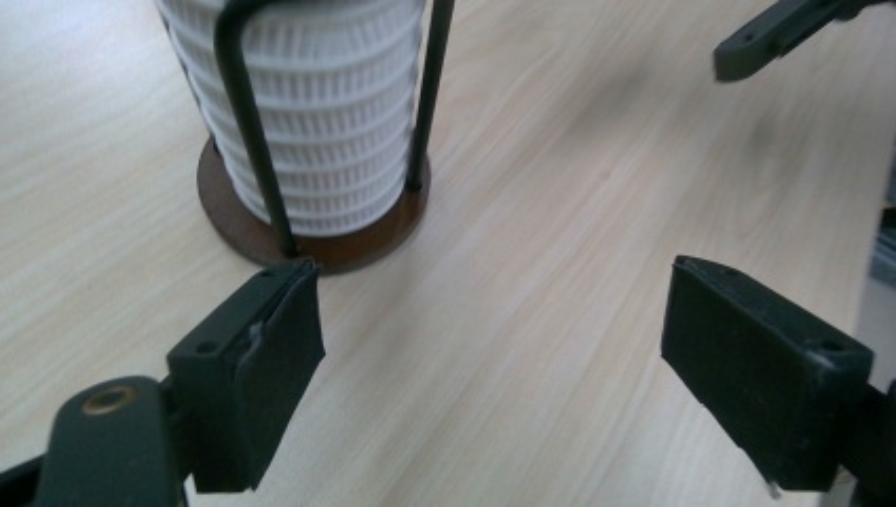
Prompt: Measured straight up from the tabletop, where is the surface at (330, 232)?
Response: ~16mm

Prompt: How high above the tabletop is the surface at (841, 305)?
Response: ~0mm

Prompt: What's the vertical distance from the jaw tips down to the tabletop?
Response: ~91mm

